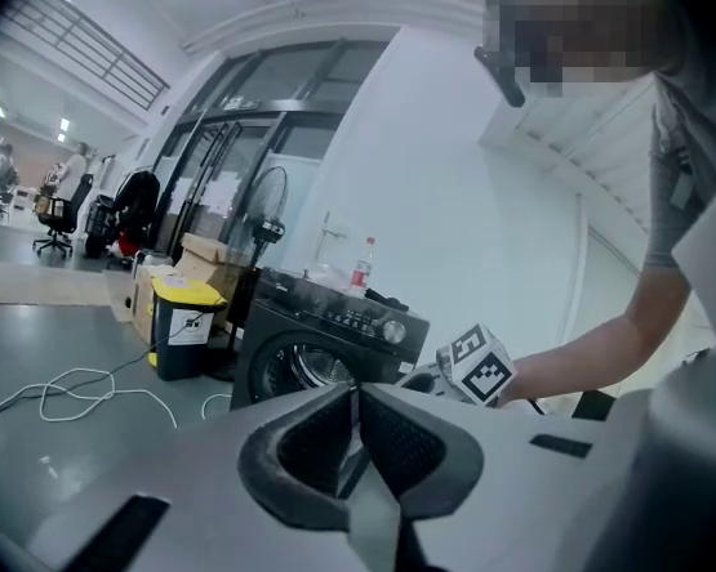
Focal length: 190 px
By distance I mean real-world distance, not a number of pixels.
> How far is the spot at <413, 142> from the spot at <496, 161>?
Approx. 2.3 ft.
> Tell me the distance between the camera and the spot at <307, 150>.
Approx. 6.1 ft.
> Could you estimate how far the spot at <351, 311> is from the camera?
Approx. 1.9 ft.
> What's the camera depth reading for the spot at <181, 223>?
Approx. 6.3 ft.
> depth from camera for the spot at <413, 142>
Approx. 4.4 ft.
> The spot at <481, 287>: less than 9.6 ft from camera? (yes/no)
Yes.
> Say whether the spot at <496, 161> is located less than 2.5 ft from the camera that shot this. (yes/no)
No.
